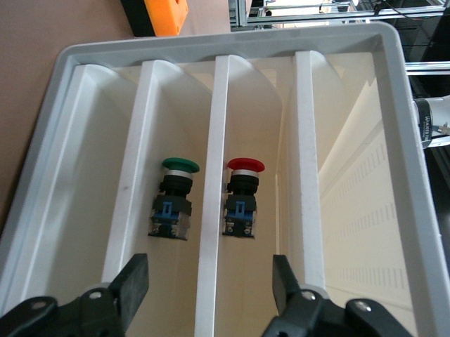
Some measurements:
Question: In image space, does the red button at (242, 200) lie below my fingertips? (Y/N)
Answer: N

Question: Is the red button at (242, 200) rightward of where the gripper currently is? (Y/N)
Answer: Y

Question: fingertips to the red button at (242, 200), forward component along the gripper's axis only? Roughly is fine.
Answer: about 10 cm

